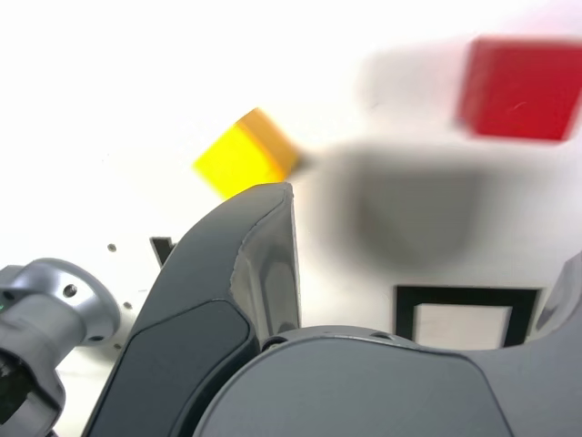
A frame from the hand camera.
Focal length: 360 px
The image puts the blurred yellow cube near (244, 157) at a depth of 19.1cm.
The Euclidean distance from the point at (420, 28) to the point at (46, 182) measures 29.0cm.
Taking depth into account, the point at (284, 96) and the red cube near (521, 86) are 12.0cm apart.
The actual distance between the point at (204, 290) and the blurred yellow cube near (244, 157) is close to 12.3cm.
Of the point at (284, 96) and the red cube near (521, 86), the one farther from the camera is the point at (284, 96).
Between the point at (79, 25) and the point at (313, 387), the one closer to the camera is the point at (313, 387).
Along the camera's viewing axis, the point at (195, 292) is 7.7cm out.
